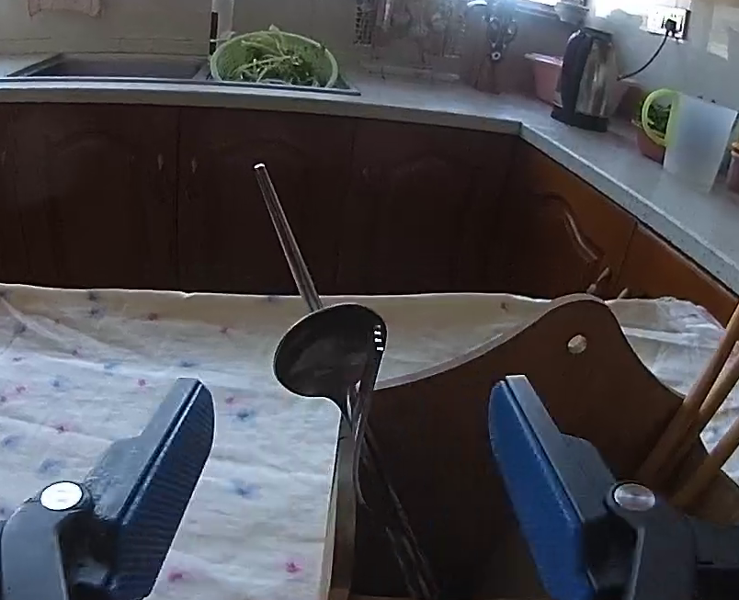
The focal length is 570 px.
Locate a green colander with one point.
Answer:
(278, 63)

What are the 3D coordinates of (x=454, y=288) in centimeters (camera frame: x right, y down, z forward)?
(20.4, -2.5, 135.8)

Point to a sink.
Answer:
[108,66]

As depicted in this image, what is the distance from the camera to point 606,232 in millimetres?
880

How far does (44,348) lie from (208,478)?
175 millimetres

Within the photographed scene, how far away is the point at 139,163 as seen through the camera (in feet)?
3.488

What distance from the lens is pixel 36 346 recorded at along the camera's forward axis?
1.240 ft

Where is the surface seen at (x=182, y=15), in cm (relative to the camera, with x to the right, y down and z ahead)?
(-52.0, -78.5, 137.4)

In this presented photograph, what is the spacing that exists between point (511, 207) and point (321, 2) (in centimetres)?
80.4

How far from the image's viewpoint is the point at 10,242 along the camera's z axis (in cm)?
108.3

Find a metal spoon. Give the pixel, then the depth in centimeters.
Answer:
[333,357], 15.6 centimeters

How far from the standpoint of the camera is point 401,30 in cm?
137.1

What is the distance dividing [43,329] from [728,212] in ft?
3.181

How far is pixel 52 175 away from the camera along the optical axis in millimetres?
1032

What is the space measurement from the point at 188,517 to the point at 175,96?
92.6 cm

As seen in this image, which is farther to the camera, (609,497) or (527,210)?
(527,210)

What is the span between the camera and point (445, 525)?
0.204 m

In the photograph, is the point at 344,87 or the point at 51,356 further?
the point at 344,87

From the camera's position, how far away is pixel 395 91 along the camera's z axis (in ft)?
4.091

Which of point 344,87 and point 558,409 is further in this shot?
point 344,87

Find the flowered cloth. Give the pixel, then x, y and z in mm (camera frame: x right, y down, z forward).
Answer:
(25, 429), at (-218, 89, 310)
